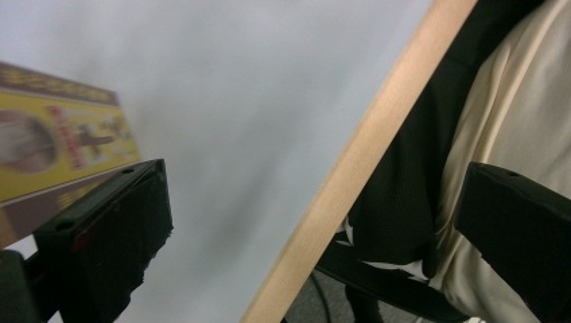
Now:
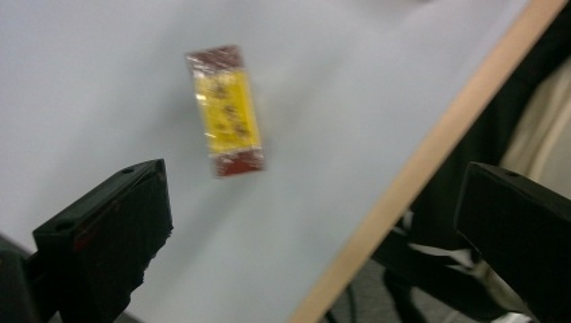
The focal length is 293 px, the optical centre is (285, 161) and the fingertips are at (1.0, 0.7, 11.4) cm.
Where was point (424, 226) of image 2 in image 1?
[367, 242]
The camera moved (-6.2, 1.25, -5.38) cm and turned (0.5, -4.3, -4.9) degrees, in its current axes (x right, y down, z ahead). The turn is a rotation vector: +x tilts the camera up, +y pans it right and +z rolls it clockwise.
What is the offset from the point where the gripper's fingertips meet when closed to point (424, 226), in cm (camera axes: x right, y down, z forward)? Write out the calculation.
In image 1: (367, 242)
Lens distortion: small
With the camera's turn undone = (367, 242) rotated by (-0.5, 4.3, 4.9) degrees = (384, 255)
Disparity in x = 384 - 424 = -40 px
Pixels from centre = 384 - 285 = 99 px
Depth = (focal length × move right - pixels from centre × move ahead) / disparity = (293 × (-6.2) - 99 × (-5.38)) / (-40) = (-1816.6 - (-532.62)) / (-40) = -1283.98 / (-40) = 32.1 cm
Right of the camera = (x - centre x) × depth / focal length = (424 - 285) × 32.1 / 293 = 15.2 cm
Down from the camera = (y - centre y) × depth / focal length = (226 - 161) × 32.1 / 293 = 7.1 cm
From the fingertips = (right, down, depth) - fingertips = (15.2, 7.1, 32.1) - (1.0, 0.7, 11.4) = (14.2, 6.4, 20.7) cm
Between the fingers? no
